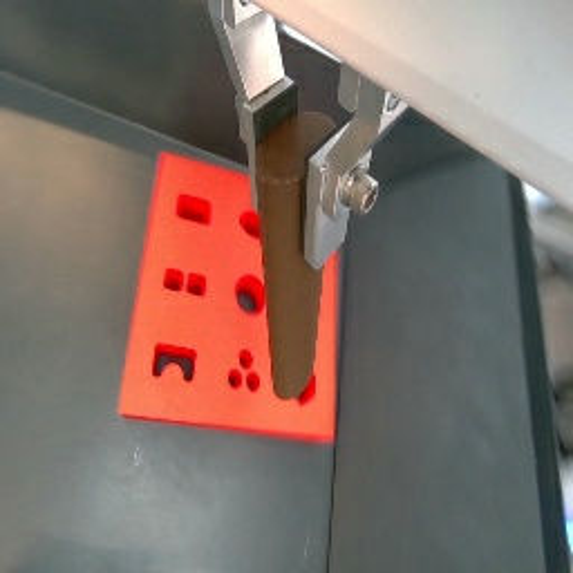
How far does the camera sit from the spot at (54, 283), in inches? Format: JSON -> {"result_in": 15.4}
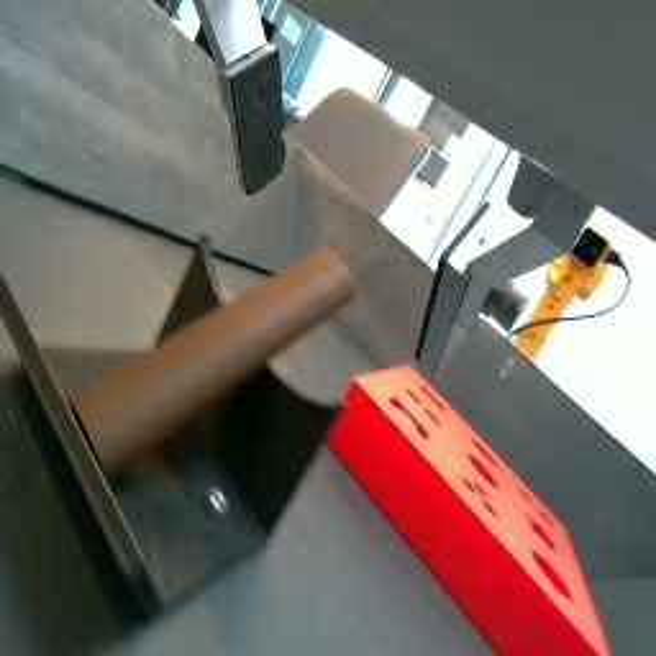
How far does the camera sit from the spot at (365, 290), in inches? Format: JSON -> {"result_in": 25.7}
